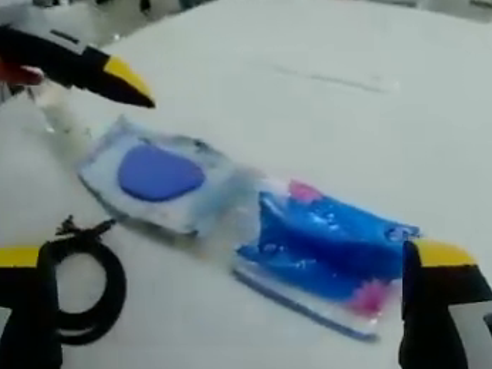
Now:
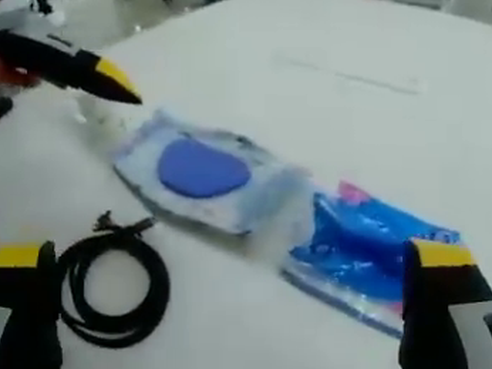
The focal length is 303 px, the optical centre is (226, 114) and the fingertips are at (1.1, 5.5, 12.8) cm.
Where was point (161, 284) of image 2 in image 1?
[117, 284]
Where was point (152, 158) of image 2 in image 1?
[114, 165]
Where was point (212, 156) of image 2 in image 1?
[170, 160]
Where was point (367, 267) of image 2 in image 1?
[315, 265]
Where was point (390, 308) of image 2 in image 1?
[342, 306]
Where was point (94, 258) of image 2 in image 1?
[59, 260]
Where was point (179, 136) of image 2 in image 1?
[139, 142]
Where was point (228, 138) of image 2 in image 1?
[186, 143]
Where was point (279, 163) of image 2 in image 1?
[233, 165]
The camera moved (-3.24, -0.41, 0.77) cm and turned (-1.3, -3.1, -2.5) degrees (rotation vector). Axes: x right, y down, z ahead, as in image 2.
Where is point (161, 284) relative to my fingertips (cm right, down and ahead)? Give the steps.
In image 1: (117, 284)
Lens distortion: too large to triangulate
Estimated depth ~ 20.7 cm
Right of the camera ~ -5.1 cm
Down from the camera ~ 13.4 cm
Offset = (right, down, depth) - fingertips = (-5.1, 13.4, 20.7) - (1.1, 5.5, 12.8) = (-6.2, 7.9, 7.9) cm
Between the fingers? no
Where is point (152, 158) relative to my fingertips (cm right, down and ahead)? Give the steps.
In image 1: (114, 165)
Lens distortion: too large to triangulate
Estimated depth ~ 33.8 cm
Right of the camera ~ -8.4 cm
Down from the camera ~ 5.1 cm
Offset = (right, down, depth) - fingertips = (-8.4, 5.1, 33.8) - (1.1, 5.5, 12.8) = (-9.5, -0.4, 21.0) cm
Between the fingers? no
